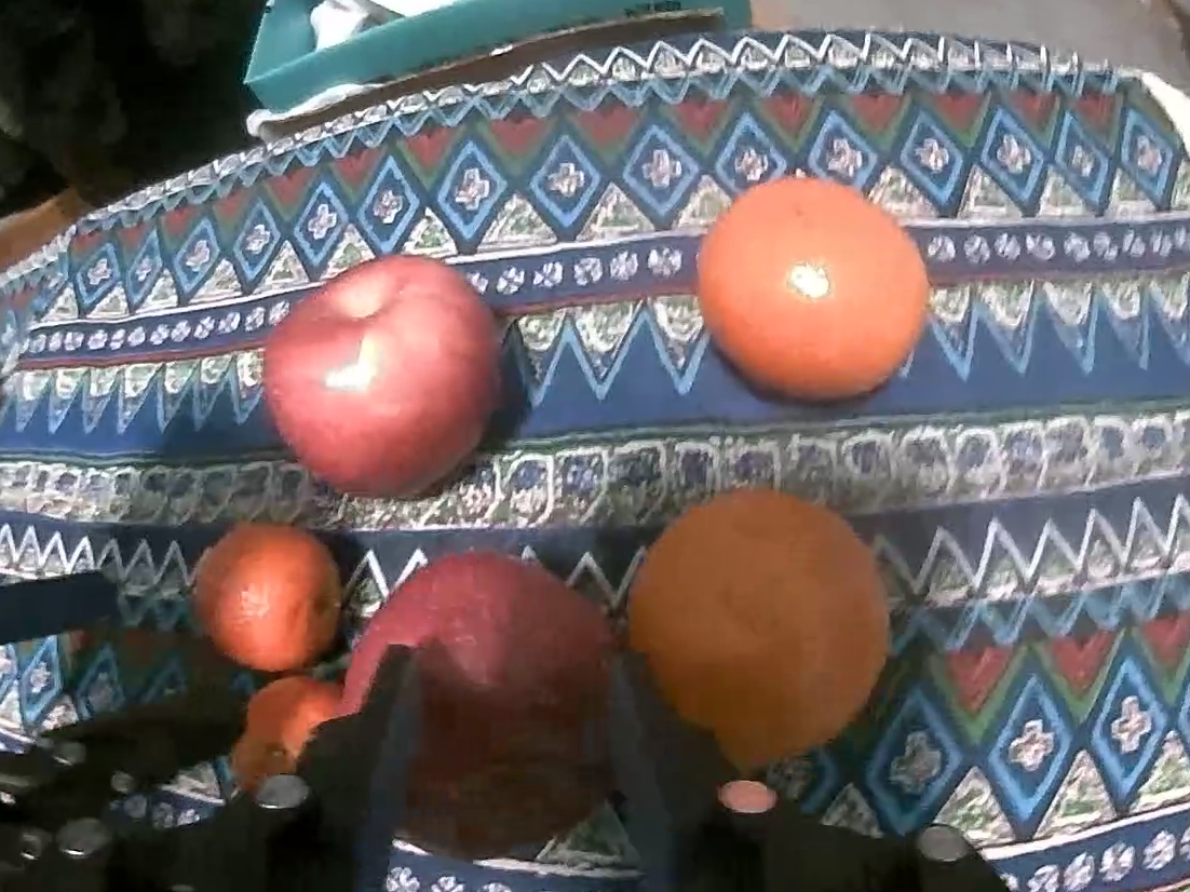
Suppose a robot must pull the red apple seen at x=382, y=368, not push it, so it lines up with the image centre. Which side of the red apple should the gripper hold, right or left?
right
In a right-to-left scan of the image, is the red apple met after or before the midpoint?
after
